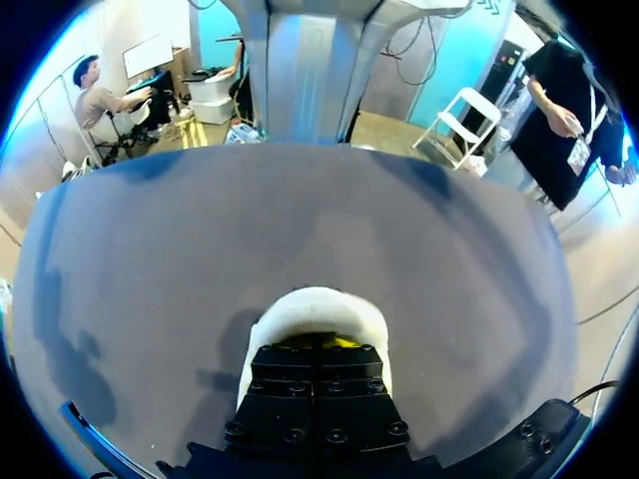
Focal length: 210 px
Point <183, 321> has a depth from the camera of 6 inches.
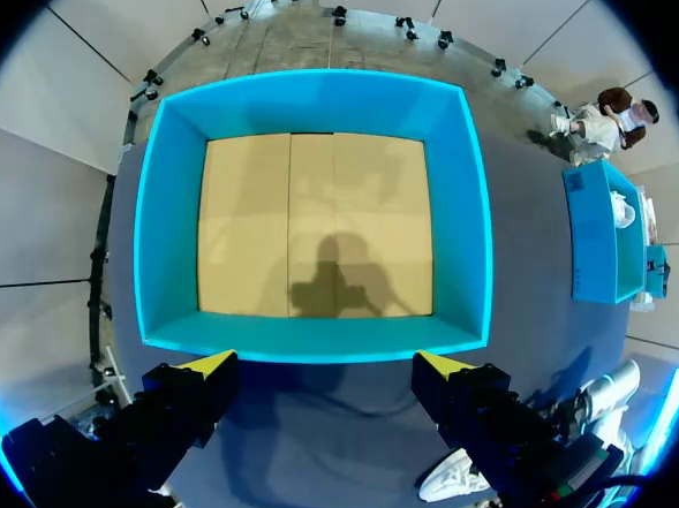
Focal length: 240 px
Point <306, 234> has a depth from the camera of 13 inches.
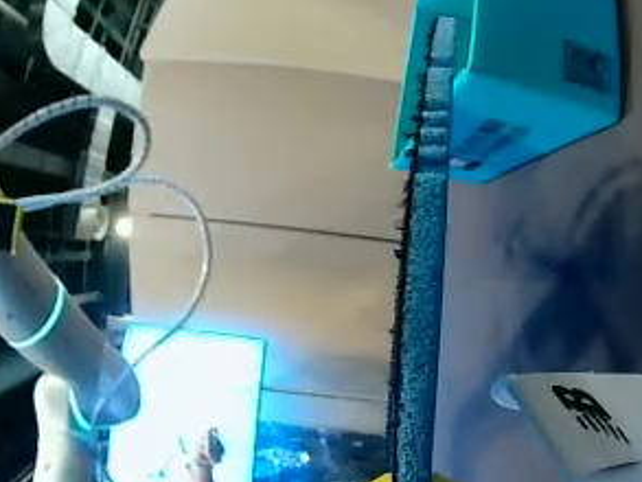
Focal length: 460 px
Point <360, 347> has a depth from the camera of 80 inches.
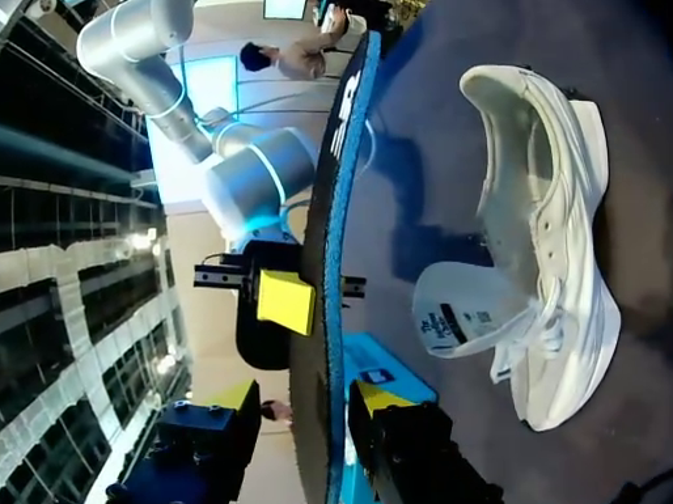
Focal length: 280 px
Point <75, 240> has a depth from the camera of 125 inches.
